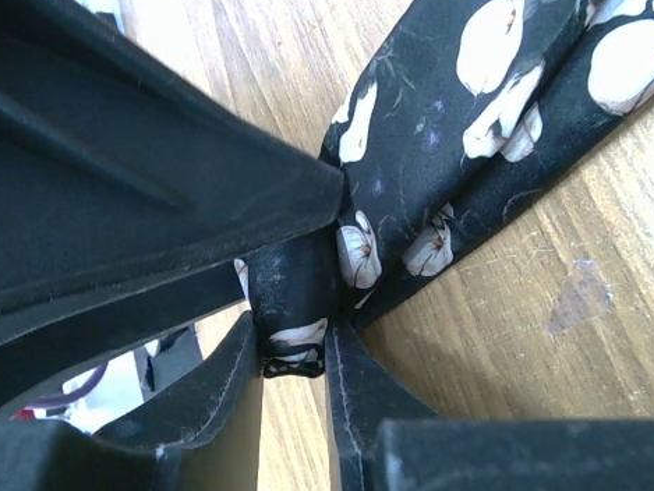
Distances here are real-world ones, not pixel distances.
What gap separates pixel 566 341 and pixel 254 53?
0.13m

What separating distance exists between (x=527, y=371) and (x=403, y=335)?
3.5 cm

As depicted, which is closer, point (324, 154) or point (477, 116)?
point (477, 116)

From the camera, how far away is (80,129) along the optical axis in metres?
0.10

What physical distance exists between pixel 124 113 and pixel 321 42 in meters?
0.06

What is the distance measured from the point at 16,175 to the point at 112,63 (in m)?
0.03

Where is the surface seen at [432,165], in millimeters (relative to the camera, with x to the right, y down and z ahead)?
(19, -15, 101)

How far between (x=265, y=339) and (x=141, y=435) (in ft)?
0.20

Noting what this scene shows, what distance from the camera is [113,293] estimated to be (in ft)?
0.31

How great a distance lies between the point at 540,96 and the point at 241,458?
0.240ft

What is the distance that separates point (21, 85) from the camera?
0.326ft

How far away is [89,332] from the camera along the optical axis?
0.14 m

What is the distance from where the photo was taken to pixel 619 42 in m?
0.08

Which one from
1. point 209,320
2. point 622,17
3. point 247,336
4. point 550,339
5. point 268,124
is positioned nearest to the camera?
point 622,17

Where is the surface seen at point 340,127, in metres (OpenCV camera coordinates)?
(0.003, -0.027, 0.125)

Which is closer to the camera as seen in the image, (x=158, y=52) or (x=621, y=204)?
(x=621, y=204)

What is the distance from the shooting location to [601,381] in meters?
0.09

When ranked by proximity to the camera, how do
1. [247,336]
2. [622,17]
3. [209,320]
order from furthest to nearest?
[209,320], [247,336], [622,17]

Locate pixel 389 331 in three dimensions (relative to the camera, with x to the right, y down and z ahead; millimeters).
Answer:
(16, 21, 136)

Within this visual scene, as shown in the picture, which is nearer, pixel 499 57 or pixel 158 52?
pixel 499 57

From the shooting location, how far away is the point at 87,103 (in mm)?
103

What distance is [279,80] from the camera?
167mm

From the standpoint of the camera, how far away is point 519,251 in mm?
101
